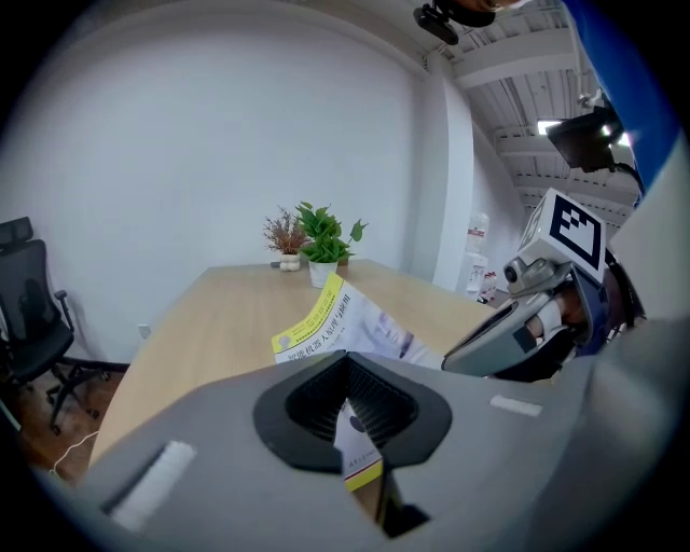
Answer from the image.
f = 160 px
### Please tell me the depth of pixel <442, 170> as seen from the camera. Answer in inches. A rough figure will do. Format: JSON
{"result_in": 42}

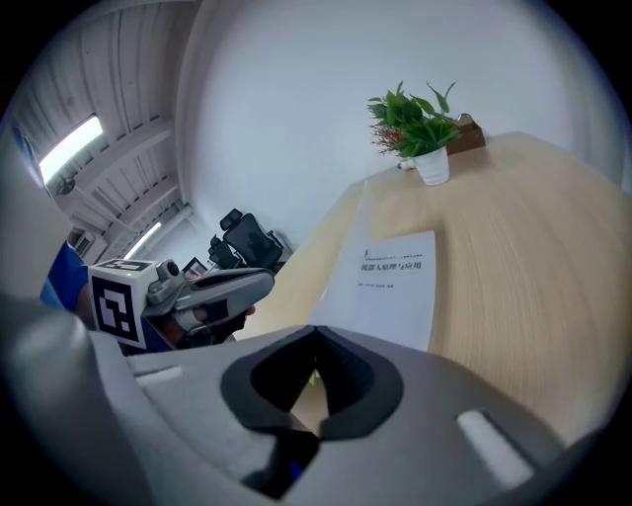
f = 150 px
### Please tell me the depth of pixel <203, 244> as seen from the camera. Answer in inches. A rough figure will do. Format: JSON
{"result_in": 156}

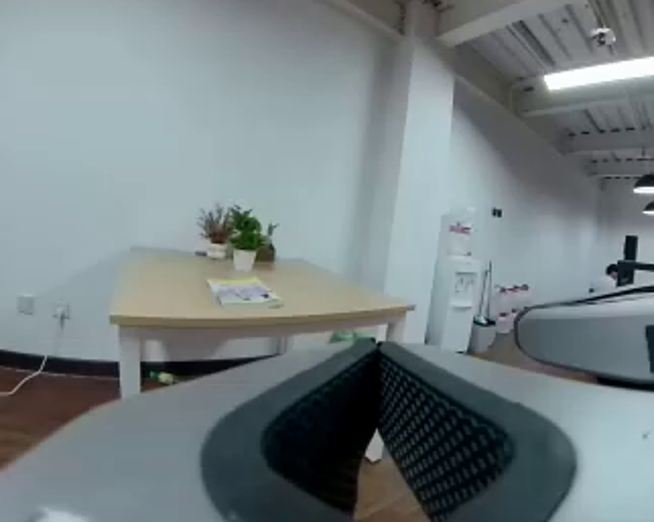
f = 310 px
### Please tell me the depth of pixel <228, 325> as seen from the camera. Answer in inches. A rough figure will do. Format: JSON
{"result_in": 33}

